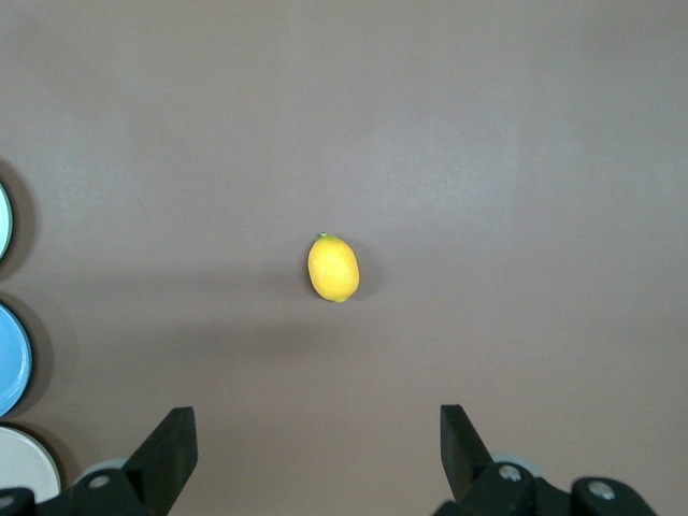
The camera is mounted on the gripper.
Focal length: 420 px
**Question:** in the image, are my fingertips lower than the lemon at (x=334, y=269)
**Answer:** yes

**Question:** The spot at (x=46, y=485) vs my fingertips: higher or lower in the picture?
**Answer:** lower

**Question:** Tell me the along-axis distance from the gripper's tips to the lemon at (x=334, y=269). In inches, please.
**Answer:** 14 inches

